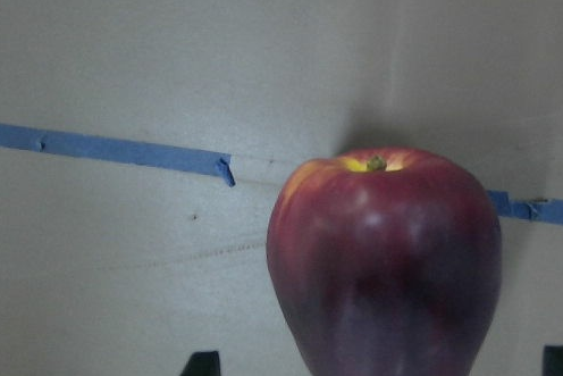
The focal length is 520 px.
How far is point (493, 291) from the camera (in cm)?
16.8
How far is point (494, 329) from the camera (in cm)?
21.5
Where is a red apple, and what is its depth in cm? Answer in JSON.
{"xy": [384, 237], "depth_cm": 14.4}
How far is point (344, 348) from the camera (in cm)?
14.8
